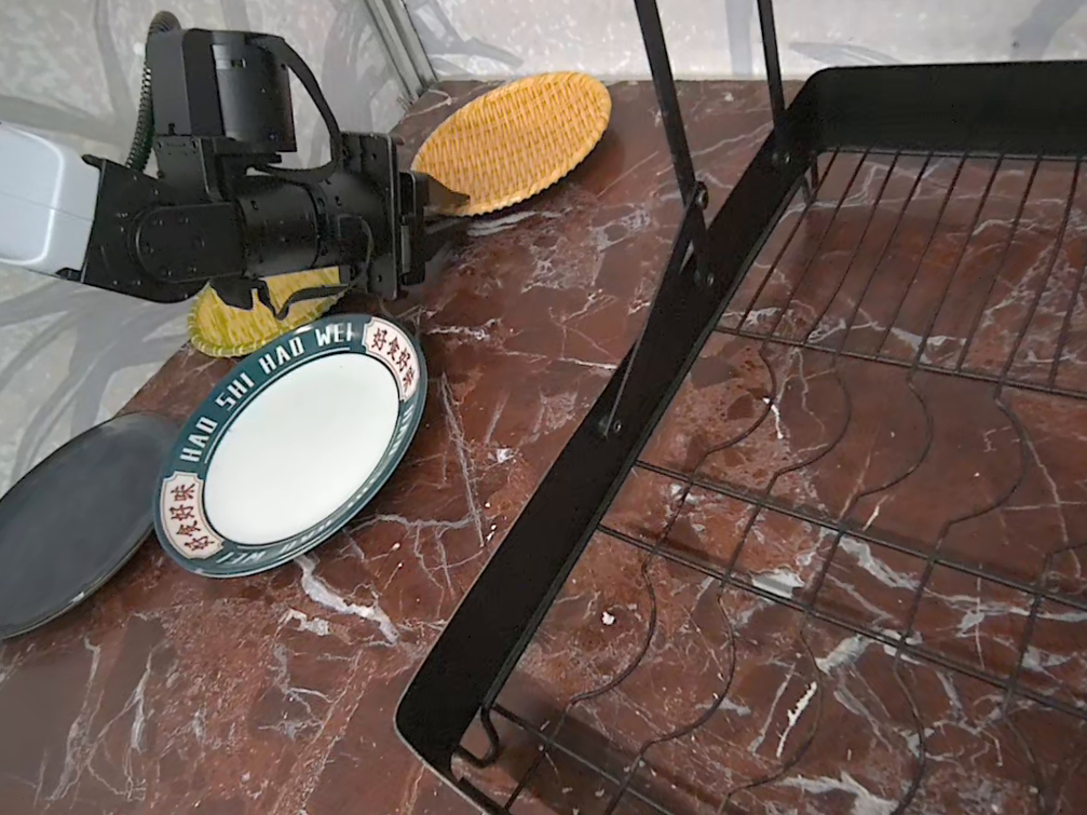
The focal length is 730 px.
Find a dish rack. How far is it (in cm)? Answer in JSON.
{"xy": [1056, 515], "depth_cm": 30.4}
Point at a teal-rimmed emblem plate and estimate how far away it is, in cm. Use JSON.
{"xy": [293, 444], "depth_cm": 50.1}
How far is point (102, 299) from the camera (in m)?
0.663
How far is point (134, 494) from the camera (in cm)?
52.3
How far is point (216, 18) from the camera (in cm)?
67.5
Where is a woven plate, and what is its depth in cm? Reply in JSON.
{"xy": [522, 133], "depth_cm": 62.9}
